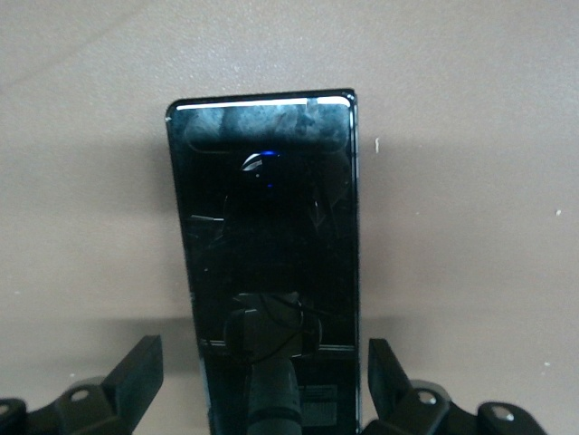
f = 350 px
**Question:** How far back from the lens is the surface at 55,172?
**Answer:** It's roughly 14.0 cm from the lens.

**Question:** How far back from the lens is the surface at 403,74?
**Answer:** It's roughly 13.8 cm from the lens.

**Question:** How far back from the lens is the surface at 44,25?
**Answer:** It's roughly 12.7 cm from the lens.

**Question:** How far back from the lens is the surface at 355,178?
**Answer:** It's roughly 12.8 cm from the lens.

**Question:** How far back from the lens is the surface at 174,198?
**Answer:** It's roughly 14.5 cm from the lens.

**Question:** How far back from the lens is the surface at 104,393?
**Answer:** It's roughly 11.0 cm from the lens.

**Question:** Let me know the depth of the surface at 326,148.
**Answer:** About 12.5 cm from the camera.

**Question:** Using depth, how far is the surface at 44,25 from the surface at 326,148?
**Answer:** I'd say 11.2 cm.

